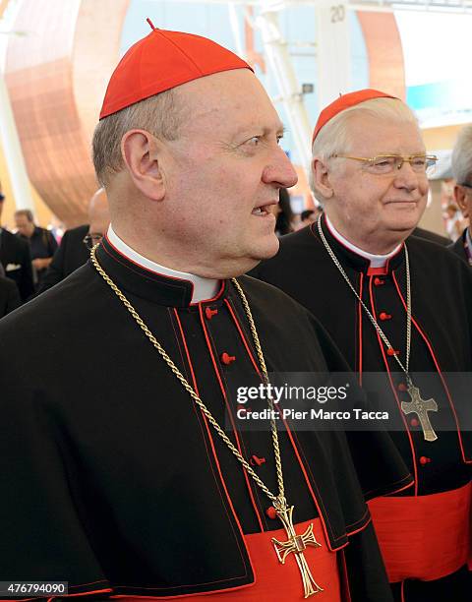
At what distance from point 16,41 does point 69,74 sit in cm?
133

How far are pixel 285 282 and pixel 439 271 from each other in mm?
499

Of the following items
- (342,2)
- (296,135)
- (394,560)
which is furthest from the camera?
(296,135)

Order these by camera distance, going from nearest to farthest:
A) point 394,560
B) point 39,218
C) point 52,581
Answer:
point 52,581 < point 394,560 < point 39,218

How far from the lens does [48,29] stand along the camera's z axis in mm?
14344

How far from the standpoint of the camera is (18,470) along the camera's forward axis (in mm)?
1571

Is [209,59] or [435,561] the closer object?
[209,59]

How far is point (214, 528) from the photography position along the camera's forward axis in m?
1.64

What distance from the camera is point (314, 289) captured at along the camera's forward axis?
2.76 m

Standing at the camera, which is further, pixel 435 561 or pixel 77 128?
pixel 77 128

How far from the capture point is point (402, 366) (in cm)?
257

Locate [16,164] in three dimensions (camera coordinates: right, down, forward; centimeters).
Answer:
(-407, -252, 1592)

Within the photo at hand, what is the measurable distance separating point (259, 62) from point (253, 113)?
14.8 meters

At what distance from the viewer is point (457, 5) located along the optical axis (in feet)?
40.5

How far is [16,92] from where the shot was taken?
15.6 meters

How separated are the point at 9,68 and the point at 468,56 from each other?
803 centimetres

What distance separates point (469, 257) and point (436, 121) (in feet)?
31.5

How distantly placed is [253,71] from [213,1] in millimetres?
11057

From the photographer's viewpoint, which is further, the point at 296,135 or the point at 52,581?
the point at 296,135

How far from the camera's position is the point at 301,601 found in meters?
1.70

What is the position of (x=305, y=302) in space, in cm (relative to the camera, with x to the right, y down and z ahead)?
(22, 0, 274)

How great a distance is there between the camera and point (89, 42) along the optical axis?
14180 mm

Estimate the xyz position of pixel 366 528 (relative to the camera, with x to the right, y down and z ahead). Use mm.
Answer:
(294, 513, 1938)
